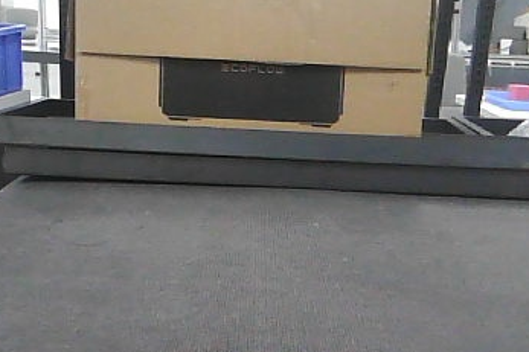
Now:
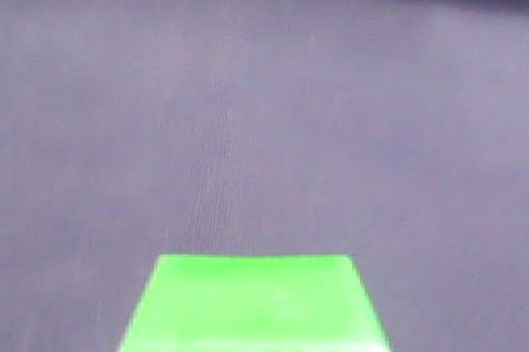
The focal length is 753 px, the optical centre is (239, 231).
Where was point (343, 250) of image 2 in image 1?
[364, 350]
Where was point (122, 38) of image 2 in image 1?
[149, 231]
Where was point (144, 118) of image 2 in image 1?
[171, 276]
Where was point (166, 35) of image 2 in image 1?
[187, 227]
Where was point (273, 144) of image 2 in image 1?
[289, 287]
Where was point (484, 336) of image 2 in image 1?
out of view
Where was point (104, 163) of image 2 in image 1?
[138, 304]
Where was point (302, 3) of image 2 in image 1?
[304, 204]
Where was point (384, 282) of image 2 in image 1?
out of view
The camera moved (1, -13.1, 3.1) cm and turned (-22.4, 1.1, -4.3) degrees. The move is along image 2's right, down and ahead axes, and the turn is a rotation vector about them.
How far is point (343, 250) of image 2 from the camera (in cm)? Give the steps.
Match in image 1: (364, 350)
Lens distortion: small
Corrected for the turn = (364, 350) rotated by (22.4, -1.1, 4.3) degrees = (352, 60)
Disparity in y = 60 - 250 = -190 px
Pixels from centre = 60 - 231 = -171 px
Depth = (focal length × move down - pixels from centre × move ahead) / disparity = (753 × (-13.1) - (-171) × 3.1) / (-190) = (-9864.3 - (-530.1)) / (-190) = -9334.2 / (-190) = 49.1 cm
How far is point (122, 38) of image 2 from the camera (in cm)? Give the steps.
Match in image 1: (149, 231)
Lens distortion: small
Corrected for the turn = (149, 231) rotated by (22.4, -1.1, 4.3) degrees = (138, -88)
Disparity in y = -88 - 38 = -126 px
Pixels from centre = -88 - 231 = -319 px
Depth = (focal length × move down - pixels from centre × move ahead) / disparity = (753 × (-13.1) - (-319) × 3.1) / (-126) = (-9864.3 - (-988.9)) / (-126) = -8875.4 / (-126) = 70.4 cm
